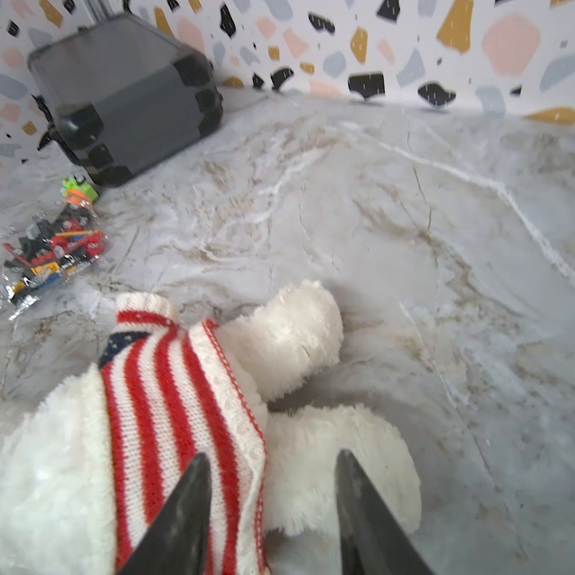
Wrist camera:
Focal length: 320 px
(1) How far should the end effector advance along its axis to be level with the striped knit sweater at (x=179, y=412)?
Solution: 5.2 centimetres
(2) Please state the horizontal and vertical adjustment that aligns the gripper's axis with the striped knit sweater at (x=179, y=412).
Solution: left 4.3 centimetres, then down 3.4 centimetres
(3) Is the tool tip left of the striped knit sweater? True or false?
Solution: false
